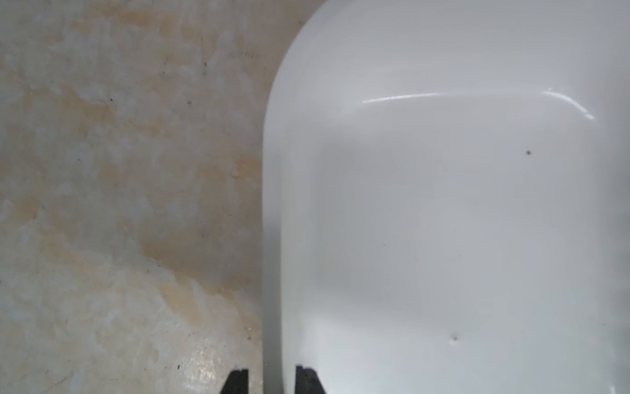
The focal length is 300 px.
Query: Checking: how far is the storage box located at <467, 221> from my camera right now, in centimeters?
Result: around 14.2 centimeters
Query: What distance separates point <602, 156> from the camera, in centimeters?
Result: around 14.3 centimeters
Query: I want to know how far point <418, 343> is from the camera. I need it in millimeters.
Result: around 141 millimeters
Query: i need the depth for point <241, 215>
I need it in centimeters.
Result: around 14.9 centimeters
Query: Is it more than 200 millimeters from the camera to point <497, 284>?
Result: no
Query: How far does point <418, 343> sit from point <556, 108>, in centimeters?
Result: around 11.1 centimeters
